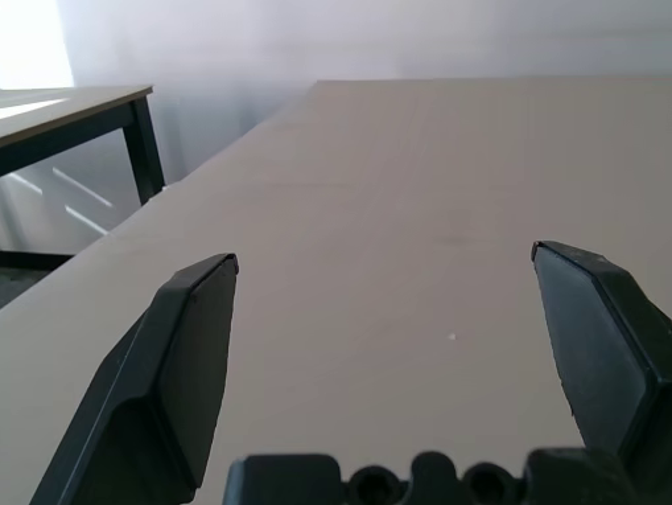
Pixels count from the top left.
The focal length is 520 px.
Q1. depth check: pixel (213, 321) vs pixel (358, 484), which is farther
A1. pixel (213, 321)

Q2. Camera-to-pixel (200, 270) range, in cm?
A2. 11.1 centimeters

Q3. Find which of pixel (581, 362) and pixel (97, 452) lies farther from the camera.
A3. pixel (581, 362)

